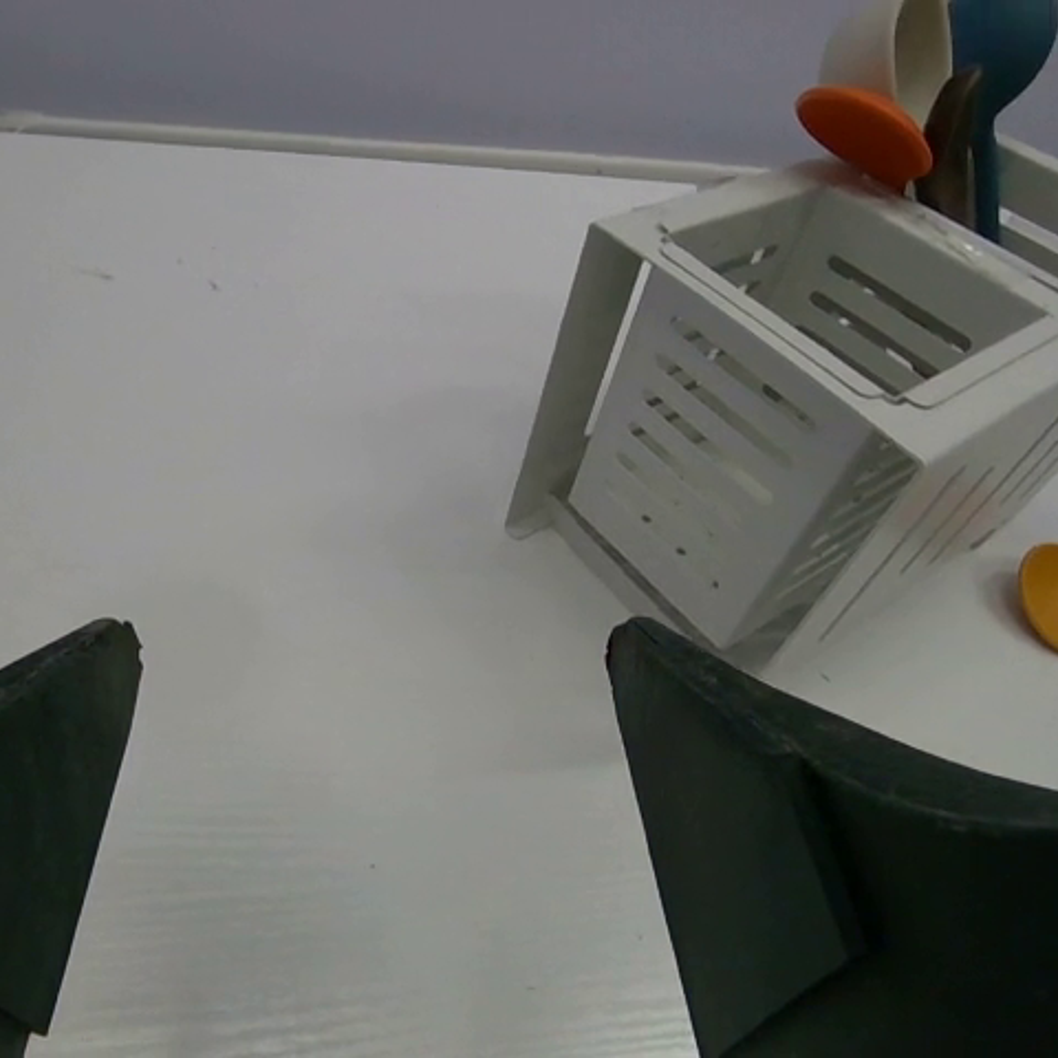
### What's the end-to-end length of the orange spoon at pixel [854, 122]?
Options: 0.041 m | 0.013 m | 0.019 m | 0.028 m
0.041 m

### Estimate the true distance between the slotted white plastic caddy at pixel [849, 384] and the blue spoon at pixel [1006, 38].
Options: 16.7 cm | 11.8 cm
16.7 cm

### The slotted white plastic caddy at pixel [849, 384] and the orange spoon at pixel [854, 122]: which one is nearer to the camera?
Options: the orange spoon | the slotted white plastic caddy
the slotted white plastic caddy

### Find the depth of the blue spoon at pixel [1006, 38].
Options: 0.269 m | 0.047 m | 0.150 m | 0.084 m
0.269 m

